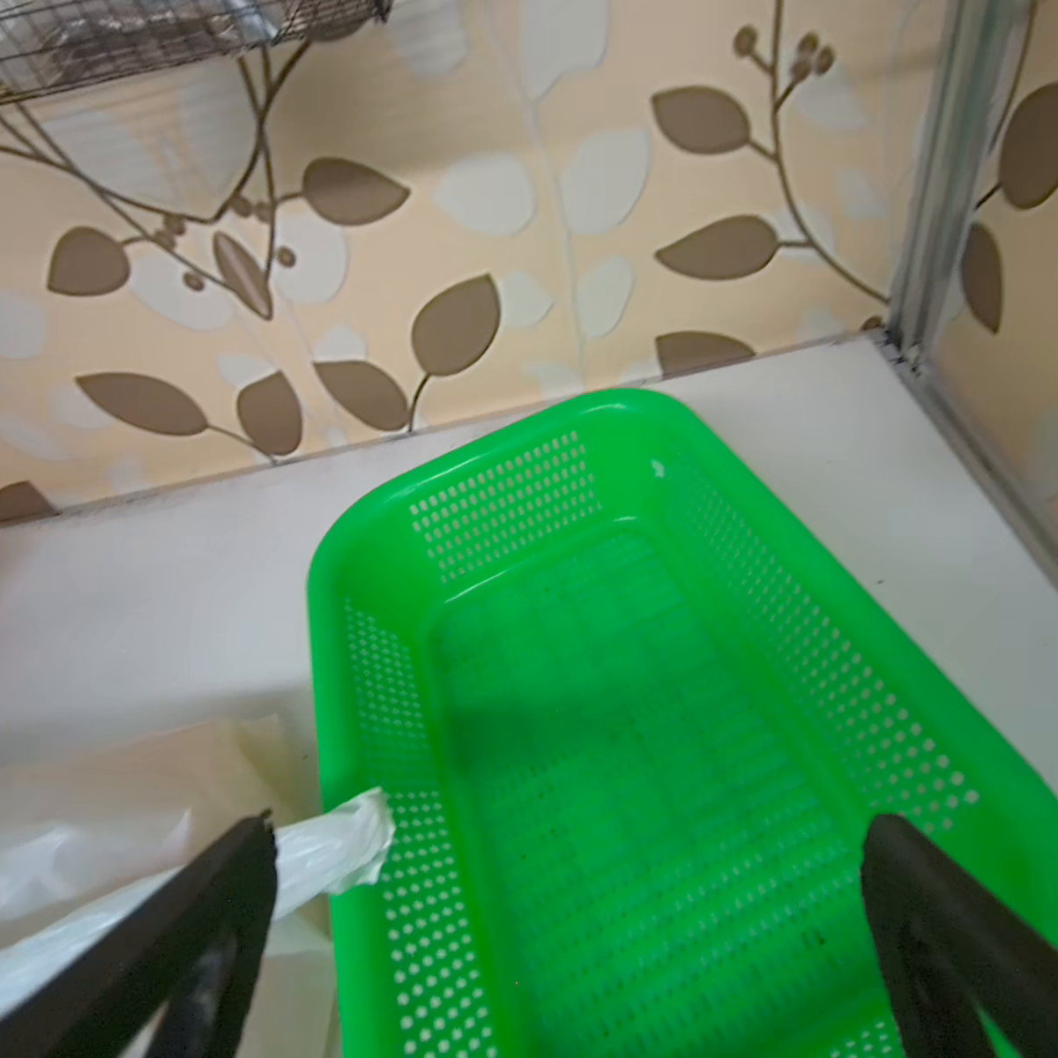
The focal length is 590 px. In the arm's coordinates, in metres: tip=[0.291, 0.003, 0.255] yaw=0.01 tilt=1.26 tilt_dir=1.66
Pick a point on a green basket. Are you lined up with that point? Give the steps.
Green basket: pixel (633, 703)
Where the gripper would land if it went straight down: (688, 1046)
Error right in the picture ~ -0.012 m
Error up in the picture ~ 0.155 m
Picture right, in the arm's axes = (cos(yaw), sin(yaw)) = (cos(0.01), sin(0.01)) = (1.000, 0.010)
Picture up, in the arm's axes = (-sin(yaw), cos(yaw)) = (-0.010, 1.000)
Move = error right * picture right + error up * picture up = -0.012 * (1.000, 0.010) + 0.155 * (-0.010, 1.000) = (-0.014, 0.155) m
Goal = tip + move = (0.291, 0.003) + (-0.014, 0.155) = (0.277, 0.158) m
Length of the move = sqrt((-0.014)**2 + 0.155**2) = 0.156 m
Lined up (within 0.02 m)? 0.156 >= 0.02, so no
